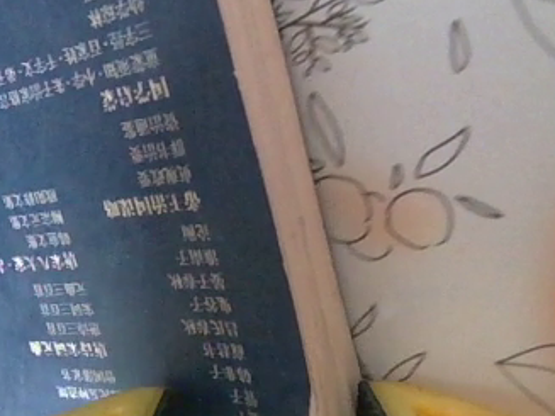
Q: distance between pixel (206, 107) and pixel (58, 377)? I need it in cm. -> 5 centimeters
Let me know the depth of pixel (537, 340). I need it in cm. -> 8 centimeters
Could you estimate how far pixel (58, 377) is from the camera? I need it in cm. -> 10 centimeters
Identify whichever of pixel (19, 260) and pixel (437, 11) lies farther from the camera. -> Pixel (19, 260)
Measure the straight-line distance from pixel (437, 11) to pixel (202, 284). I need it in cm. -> 4 centimeters
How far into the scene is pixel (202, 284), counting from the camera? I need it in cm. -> 9 centimeters
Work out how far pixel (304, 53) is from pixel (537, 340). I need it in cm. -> 5 centimeters
